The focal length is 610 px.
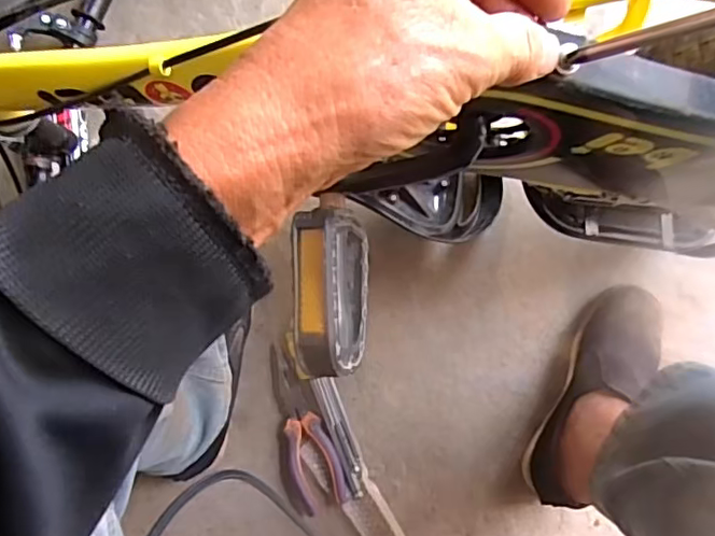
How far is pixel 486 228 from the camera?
2.304ft

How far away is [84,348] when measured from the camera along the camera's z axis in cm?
16.3

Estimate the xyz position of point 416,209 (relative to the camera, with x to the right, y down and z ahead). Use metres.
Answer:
(0.061, -0.061, 0.633)

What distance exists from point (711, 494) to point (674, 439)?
85 mm

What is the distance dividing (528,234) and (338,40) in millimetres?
585

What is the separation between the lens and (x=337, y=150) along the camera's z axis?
0.173 m

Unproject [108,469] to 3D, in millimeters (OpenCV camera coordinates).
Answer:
(-77, 62, 189)

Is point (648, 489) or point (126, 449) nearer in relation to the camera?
point (126, 449)

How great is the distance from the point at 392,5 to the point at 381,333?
548mm

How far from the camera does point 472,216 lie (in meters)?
0.684

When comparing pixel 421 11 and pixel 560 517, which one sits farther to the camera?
pixel 560 517

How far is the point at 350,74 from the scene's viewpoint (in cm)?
16.4

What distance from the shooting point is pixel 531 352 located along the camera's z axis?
71.2cm

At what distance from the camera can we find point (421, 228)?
63.0cm

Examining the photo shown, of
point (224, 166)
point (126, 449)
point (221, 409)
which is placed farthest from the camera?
point (221, 409)

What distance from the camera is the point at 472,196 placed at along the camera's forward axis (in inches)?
27.02

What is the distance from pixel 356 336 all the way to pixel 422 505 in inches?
17.44

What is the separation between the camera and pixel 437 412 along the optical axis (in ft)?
2.293

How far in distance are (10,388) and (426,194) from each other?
53.5cm

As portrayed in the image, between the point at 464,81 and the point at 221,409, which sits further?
the point at 221,409

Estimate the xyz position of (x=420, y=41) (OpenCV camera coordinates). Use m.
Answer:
(0.017, -0.063, 0.169)

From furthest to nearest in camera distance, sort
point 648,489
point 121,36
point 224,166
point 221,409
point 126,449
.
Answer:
1. point 121,36
2. point 221,409
3. point 648,489
4. point 126,449
5. point 224,166

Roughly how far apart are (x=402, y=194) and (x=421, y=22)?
1.502 feet
